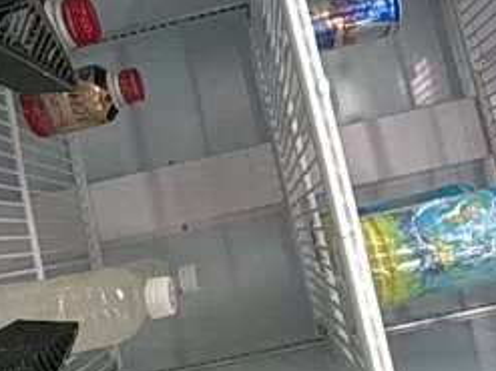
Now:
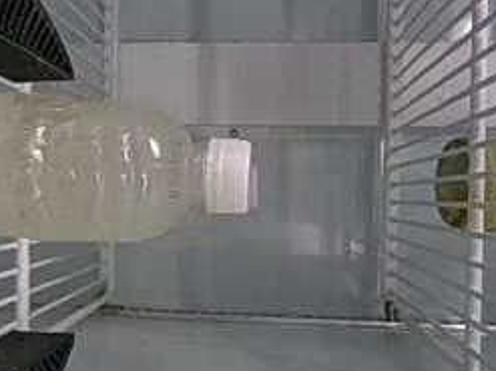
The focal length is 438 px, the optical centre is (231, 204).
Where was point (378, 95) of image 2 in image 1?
[277, 180]
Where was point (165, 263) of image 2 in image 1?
[156, 335]
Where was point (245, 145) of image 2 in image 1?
[164, 279]
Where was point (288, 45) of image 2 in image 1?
[207, 159]
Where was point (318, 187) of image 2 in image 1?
[254, 253]
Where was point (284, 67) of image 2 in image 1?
[208, 175]
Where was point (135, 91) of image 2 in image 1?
[107, 215]
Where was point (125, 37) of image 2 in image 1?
[91, 178]
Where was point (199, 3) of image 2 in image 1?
[139, 140]
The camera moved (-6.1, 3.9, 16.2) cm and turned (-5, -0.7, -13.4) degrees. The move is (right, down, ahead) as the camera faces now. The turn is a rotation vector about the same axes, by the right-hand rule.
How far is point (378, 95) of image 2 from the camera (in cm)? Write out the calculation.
Same point in image 1: (277, 180)
Lens distortion: small
Without the rotation = (277, 180) rotated by (5, 0.7, 13.4) degrees = (292, 154)
Disparity in x = 292 - 378 = -86 px
Pixels from centre = 292 - 231 = 61 px
Depth = (focal length * move right - pixels from centre * move ahead) / disparity = (438 * (-6.1) - 61 * 16.2) / (-86) = (-2671.8 - 988.2) / (-86) = -3660 / (-86) = 42.6 cm
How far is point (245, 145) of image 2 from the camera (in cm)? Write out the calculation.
Same point in image 1: (164, 279)
Lens distortion: small
Without the rotation = (164, 279) rotated by (5, 0.7, 13.4) degrees = (159, 224)
Disparity in x = 159 - 245 = -86 px
Pixels from centre = 159 - 231 = -72 px
Depth = (focal length * move right - pixels from centre * move ahead) / disparity = (438 * (-6.1) - (-72) * 16.2) / (-86) = (-2671.8 - (-1166.4)) / (-86) = -1505.4 / (-86) = 17.5 cm
